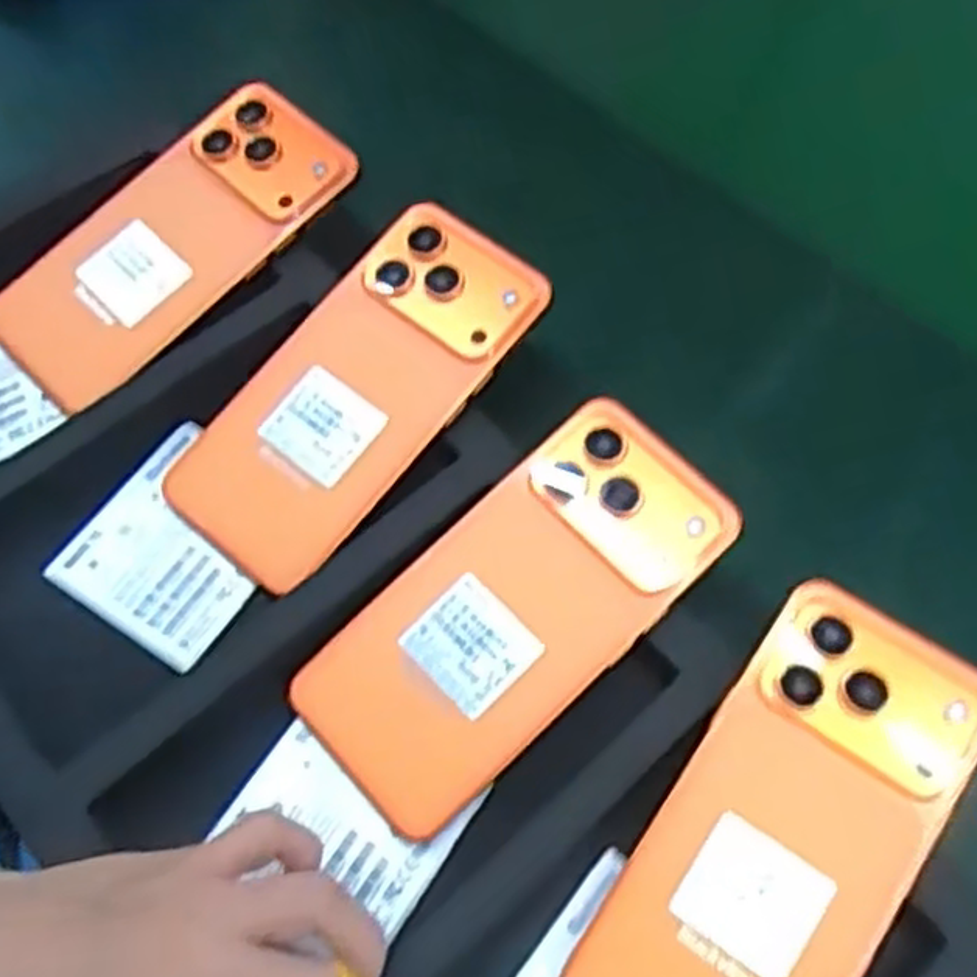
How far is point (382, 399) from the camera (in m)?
0.413
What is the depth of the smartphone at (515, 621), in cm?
37.3
